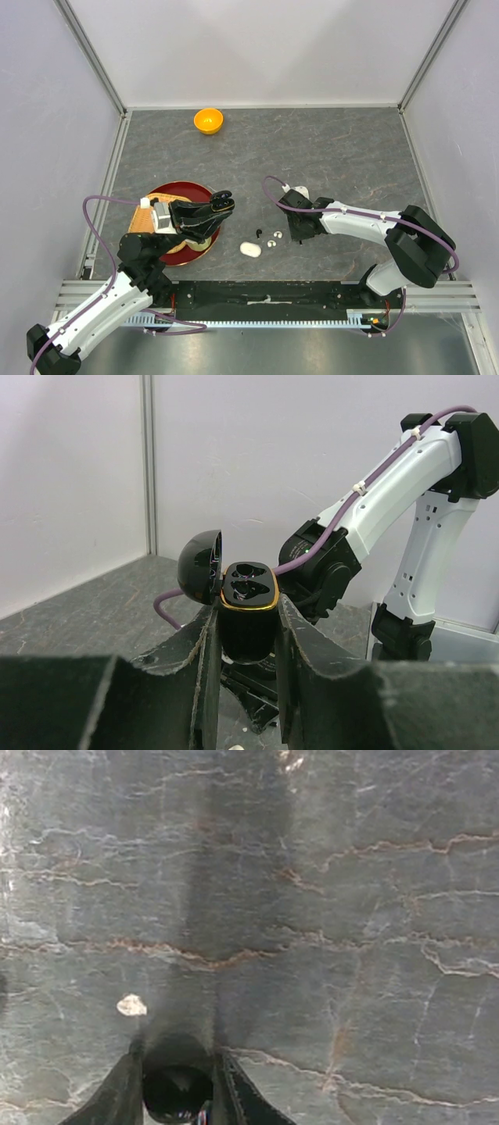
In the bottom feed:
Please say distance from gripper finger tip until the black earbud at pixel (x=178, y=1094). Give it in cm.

approximately 0.7 cm

